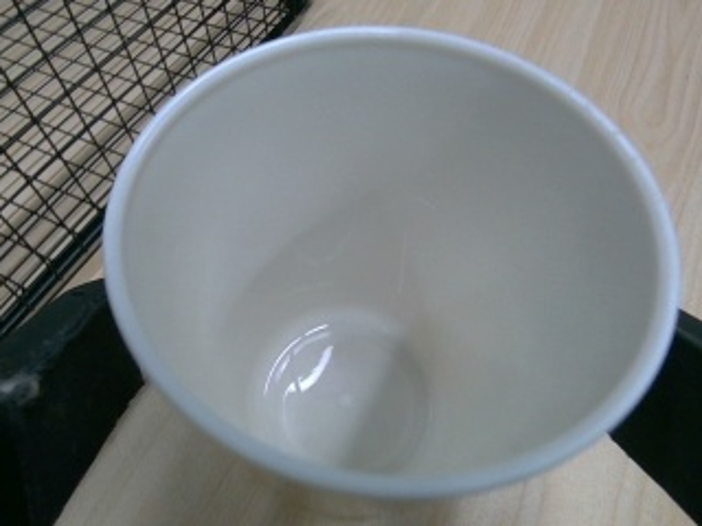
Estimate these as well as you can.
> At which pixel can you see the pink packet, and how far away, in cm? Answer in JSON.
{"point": null, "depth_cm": null}
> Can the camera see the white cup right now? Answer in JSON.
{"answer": true}
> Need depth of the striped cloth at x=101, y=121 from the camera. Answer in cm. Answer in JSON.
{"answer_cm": null}
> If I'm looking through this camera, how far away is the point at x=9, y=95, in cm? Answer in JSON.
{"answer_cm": 21.1}
